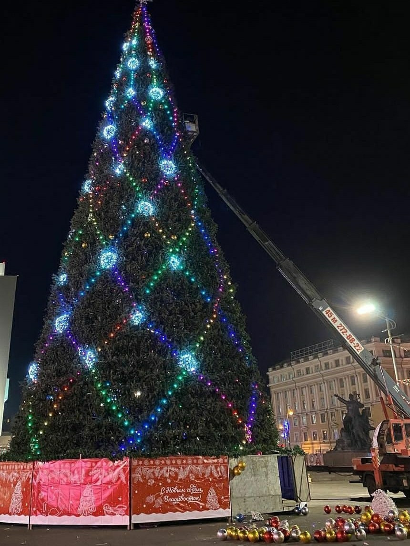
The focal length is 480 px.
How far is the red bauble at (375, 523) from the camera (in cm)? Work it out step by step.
Edge pixels: (374, 514), (374, 533)
Actual span ≈ 37.2 cm
Span in the image = 533 - 514 = 19 px
Depth = focal length × actual span / span in the image = 480 × 37.2 / 19 = 939.8 cm
